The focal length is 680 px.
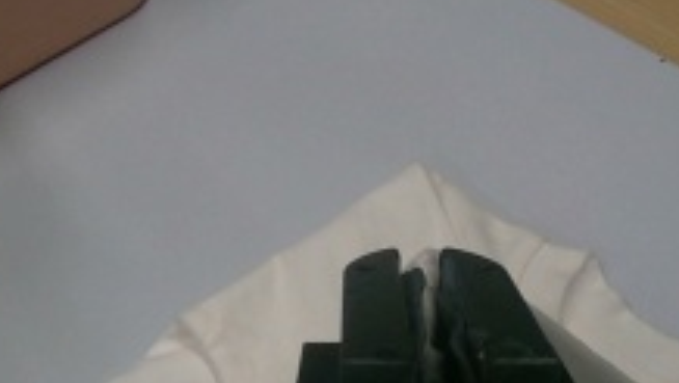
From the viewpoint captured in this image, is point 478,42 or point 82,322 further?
point 478,42

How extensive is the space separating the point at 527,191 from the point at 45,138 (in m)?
0.263

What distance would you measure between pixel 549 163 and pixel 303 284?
0.127m

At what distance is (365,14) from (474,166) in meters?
0.134

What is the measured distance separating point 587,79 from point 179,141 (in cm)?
21.1

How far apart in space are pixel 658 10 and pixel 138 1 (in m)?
0.312

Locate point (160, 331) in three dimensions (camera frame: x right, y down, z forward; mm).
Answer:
(-77, 61, 290)

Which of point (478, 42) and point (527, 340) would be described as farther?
point (478, 42)

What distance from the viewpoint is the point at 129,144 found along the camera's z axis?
1.213 ft

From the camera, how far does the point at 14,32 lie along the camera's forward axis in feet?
1.324

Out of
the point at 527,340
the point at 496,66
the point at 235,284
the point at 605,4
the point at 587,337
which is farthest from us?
the point at 605,4

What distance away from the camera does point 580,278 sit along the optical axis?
26.5cm

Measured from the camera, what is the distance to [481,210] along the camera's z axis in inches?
11.52

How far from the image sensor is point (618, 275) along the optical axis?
0.269 meters

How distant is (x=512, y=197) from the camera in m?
0.303

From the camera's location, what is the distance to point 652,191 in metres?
0.291

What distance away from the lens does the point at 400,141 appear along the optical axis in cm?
33.7

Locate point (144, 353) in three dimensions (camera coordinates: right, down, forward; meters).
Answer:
(-0.082, 0.069, 0.285)

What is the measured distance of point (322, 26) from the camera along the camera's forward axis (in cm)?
40.6

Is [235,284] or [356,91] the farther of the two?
[356,91]

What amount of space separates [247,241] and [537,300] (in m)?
0.133

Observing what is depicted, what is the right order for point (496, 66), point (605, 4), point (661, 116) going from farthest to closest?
point (605, 4) → point (496, 66) → point (661, 116)

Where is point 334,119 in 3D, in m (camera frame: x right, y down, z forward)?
(-0.002, -0.036, 0.354)
